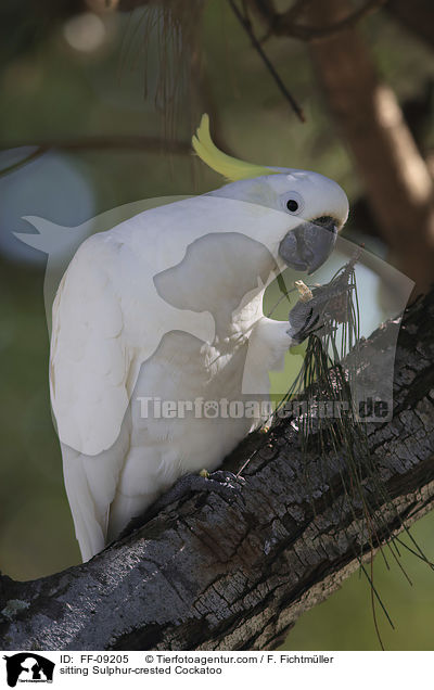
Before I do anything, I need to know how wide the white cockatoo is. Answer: The width of the white cockatoo is 20.5 cm.
